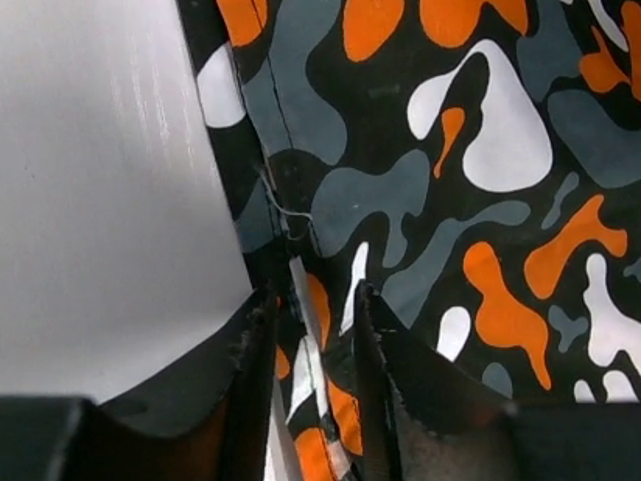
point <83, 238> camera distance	4.5 in
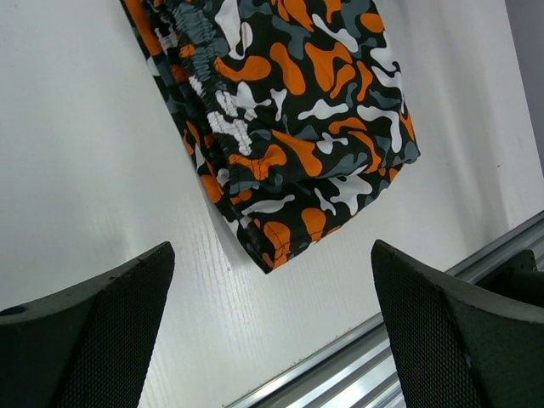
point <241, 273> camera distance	10.8 in
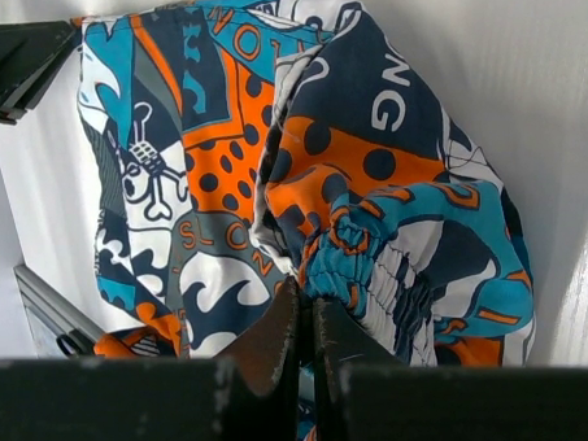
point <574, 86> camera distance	7.8 in
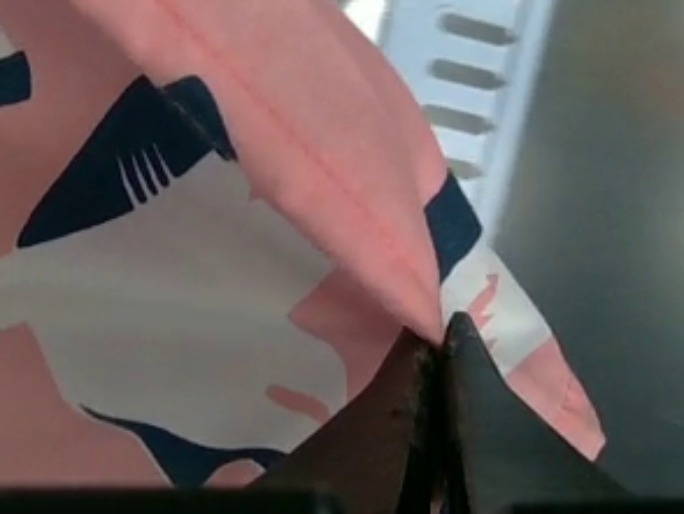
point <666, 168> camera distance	9.2 in
